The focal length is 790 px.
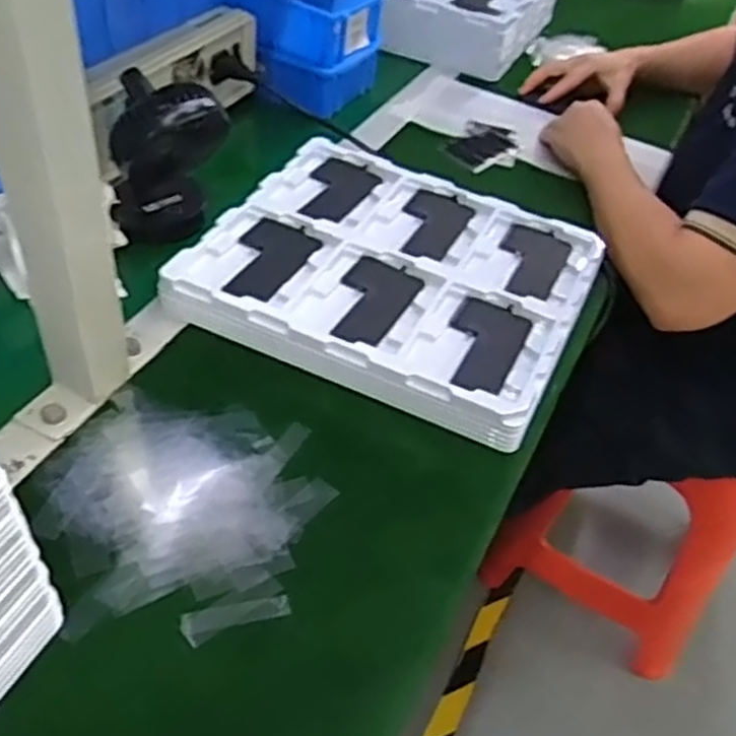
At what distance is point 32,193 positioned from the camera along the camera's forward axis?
46.9 centimetres

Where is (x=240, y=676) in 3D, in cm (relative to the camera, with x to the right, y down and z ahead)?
(-7.4, 17.9, 45.0)

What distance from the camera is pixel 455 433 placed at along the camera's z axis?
60.7 centimetres

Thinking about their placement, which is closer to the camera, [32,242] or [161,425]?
[32,242]

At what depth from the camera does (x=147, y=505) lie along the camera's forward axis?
52.9 centimetres

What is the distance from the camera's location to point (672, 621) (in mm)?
1205

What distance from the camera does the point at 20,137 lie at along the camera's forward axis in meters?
0.444

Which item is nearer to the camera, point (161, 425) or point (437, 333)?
point (161, 425)

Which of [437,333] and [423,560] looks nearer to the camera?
[423,560]

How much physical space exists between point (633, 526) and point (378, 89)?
2.936 feet

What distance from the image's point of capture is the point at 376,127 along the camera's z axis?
934 mm

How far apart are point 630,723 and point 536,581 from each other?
0.261 meters

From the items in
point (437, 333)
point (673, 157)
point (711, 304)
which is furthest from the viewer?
point (673, 157)

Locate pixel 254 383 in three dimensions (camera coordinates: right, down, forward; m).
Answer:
(-0.087, 0.013, 0.618)

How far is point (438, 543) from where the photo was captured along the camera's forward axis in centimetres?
50.0

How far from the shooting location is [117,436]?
56.9 centimetres

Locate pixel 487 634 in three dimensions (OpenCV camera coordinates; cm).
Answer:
(19.4, 43.1, 124.4)

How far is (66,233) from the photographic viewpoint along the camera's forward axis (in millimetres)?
487

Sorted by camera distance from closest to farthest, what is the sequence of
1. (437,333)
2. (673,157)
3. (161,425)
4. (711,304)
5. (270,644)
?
(270,644) → (161,425) → (437,333) → (711,304) → (673,157)

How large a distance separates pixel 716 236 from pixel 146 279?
0.492m

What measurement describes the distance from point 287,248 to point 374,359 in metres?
0.156

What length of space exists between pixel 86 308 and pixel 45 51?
0.536 feet

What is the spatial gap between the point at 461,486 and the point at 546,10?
830mm
